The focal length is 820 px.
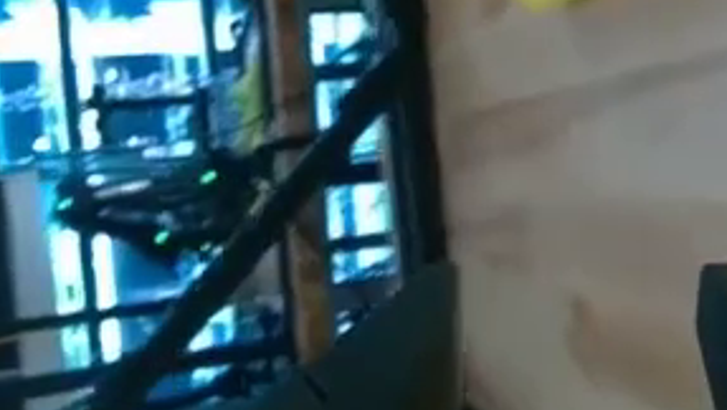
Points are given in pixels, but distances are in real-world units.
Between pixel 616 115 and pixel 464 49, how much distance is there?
7.55 inches

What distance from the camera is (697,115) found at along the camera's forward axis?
0.249 meters

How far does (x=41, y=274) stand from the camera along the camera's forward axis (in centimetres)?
312.1

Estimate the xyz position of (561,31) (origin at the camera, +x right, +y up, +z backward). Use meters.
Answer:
(0.086, 0.075, -0.344)

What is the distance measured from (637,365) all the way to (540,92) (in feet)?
0.440

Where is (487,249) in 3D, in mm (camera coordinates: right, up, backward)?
(75, -26, -486)

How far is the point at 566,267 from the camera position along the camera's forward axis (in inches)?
14.55

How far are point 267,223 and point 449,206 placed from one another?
0.120 metres

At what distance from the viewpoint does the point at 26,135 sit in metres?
3.111

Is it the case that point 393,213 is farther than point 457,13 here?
Yes

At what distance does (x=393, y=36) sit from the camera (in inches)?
21.66

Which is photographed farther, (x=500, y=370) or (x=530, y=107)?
(x=500, y=370)

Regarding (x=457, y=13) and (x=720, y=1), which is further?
(x=457, y=13)

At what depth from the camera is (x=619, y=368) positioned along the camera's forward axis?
1.076 ft

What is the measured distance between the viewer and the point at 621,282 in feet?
1.037

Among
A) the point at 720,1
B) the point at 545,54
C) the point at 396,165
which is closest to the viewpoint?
the point at 720,1

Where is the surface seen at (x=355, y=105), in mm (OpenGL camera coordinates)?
(-3, 65, -541)

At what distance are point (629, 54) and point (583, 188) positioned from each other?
0.072 meters

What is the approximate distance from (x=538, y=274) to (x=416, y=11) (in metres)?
0.228

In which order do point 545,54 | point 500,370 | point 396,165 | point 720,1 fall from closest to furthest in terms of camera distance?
point 720,1 → point 545,54 → point 500,370 → point 396,165

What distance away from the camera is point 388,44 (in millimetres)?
551

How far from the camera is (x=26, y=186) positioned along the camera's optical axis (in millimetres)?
3114
